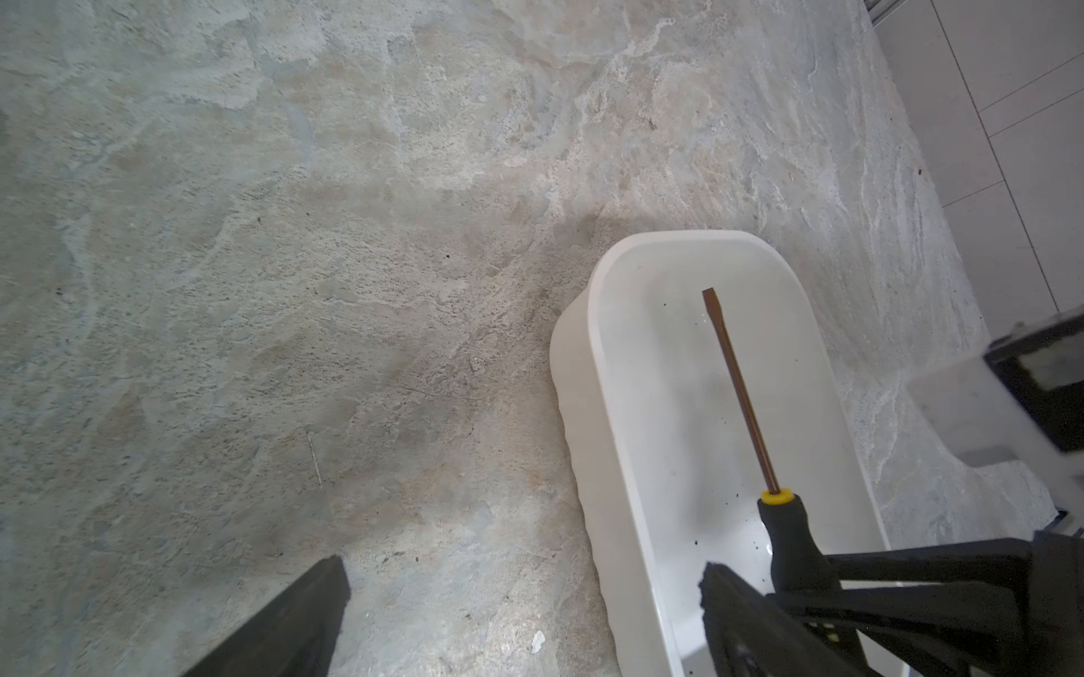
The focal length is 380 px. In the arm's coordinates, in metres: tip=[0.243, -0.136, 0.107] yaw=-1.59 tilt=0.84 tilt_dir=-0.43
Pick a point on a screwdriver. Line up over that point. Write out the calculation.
Screwdriver: pixel (803, 570)
Where the gripper would land: (447, 511)
Offset right in the picture ~ 0.156 m
Offset up in the picture ~ -0.025 m
Picture right, in the arm's axes = (cos(yaw), sin(yaw)) = (cos(-1.59), sin(-1.59)) = (-0.019, -1.000)
Picture up, in the arm's axes = (-sin(yaw), cos(yaw)) = (1.000, -0.019)
Move = offset right * picture right + offset up * picture up = 0.156 * (-0.019, -1.000) + (-0.025) * (1.000, -0.019) = (-0.028, -0.156) m
New position = tip + move = (0.243, -0.136) + (-0.028, -0.156) = (0.215, -0.292) m
Length of the move = sqrt((-0.028)**2 + (-0.156)**2) = 0.158 m
Lined up before moving (within 0.02 m)? 0.158 >= 0.02, so no
